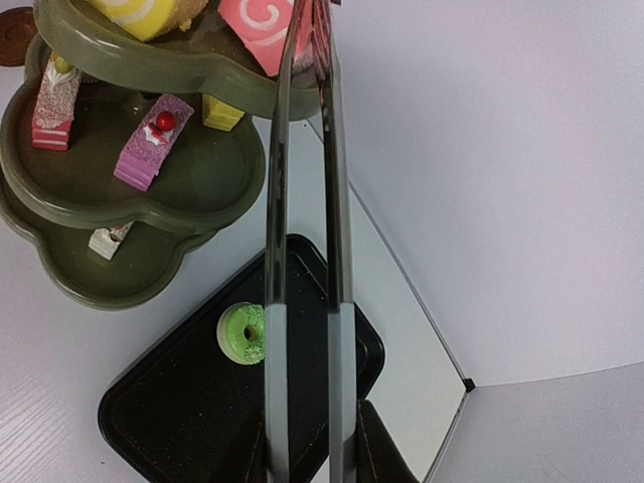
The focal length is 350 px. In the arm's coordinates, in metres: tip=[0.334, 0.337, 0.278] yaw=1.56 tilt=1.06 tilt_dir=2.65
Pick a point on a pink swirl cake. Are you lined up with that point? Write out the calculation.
Pink swirl cake: pixel (254, 22)
Going straight down, the gripper lands at: (135, 387)
Gap right in the image ≈ -0.033 m (measured parallel to the ground, though from here the point appears right of the landing spot)
Gap up in the image ≈ 0.164 m
Image right, in the arm's axes = (cos(yaw), sin(yaw)) = (cos(1.56), sin(1.56)) = (0.011, 1.000)
Image up, in the arm's axes = (-sin(yaw), cos(yaw)) = (-1.000, 0.011)
Move = gap right × image right + gap up × image up = -0.033 × (0.011, 1.000) + 0.164 × (-1.000, 0.011) = (-0.164, -0.031) m
Target = tip + move = (0.334, 0.337) + (-0.164, -0.031) = (0.170, 0.306) m
Length of the move = √((-0.164)² + (-0.031)²) = 0.167 m
Lined up (within 0.02 m)? 0.167 ≥ 0.02, so no
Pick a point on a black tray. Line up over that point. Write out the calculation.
Black tray: pixel (171, 413)
Going straight down, the gripper lands at: (135, 387)
Gap right in the image ≈ 0.039 m
Gap up in the image ≈ -0.024 m
Image right, in the arm's axes = (cos(yaw), sin(yaw)) = (cos(1.56), sin(1.56)) = (0.011, 1.000)
Image up, in the arm's axes = (-sin(yaw), cos(yaw)) = (-1.000, 0.011)
Move = gap right × image right + gap up × image up = 0.039 × (0.011, 1.000) + (-0.024) × (-1.000, 0.011) = (0.024, 0.039) m
Target = tip + move = (0.334, 0.337) + (0.024, 0.039) = (0.358, 0.376) m
Length of the move = √(0.024² + 0.039²) = 0.046 m
Lined up already (within 0.02 m)? 0.046 ≥ 0.02, so no
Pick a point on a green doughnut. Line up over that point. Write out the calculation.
Green doughnut: pixel (242, 334)
Going straight down, the gripper lands at: (135, 387)
Gap right in the image ≈ 0.102 m
Gap up in the image ≈ 0.065 m
Image right, in the arm's axes = (cos(yaw), sin(yaw)) = (cos(1.56), sin(1.56)) = (0.011, 1.000)
Image up, in the arm's axes = (-sin(yaw), cos(yaw)) = (-1.000, 0.011)
Move = gap right × image right + gap up × image up = 0.102 × (0.011, 1.000) + 0.065 × (-1.000, 0.011) = (-0.064, 0.103) m
Target = tip + move = (0.334, 0.337) + (-0.064, 0.103) = (0.270, 0.440) m
Length of the move = √((-0.064)² + 0.103²) = 0.121 m
Lined up already (within 0.02 m)? 0.121 ≥ 0.02, so no
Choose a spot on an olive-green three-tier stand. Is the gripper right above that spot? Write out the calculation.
Olive-green three-tier stand: pixel (151, 70)
Going straight down, the gripper lands at: (135, 387)
Gap right in the image ≈ -0.066 m (measured parallel to the ground, though from here the point appears right of the landing spot)
Gap up in the image ≈ 0.119 m
Image right, in the arm's axes = (cos(yaw), sin(yaw)) = (cos(1.56), sin(1.56)) = (0.011, 1.000)
Image up, in the arm's axes = (-sin(yaw), cos(yaw)) = (-1.000, 0.011)
Move = gap right × image right + gap up × image up = -0.066 × (0.011, 1.000) + 0.119 × (-1.000, 0.011) = (-0.120, -0.065) m
Target = tip + move = (0.334, 0.337) + (-0.120, -0.065) = (0.214, 0.272) m
Length of the move = √((-0.120)² + (-0.065)²) = 0.136 m
Lined up (within 0.02 m)? 0.136 ≥ 0.02, so no
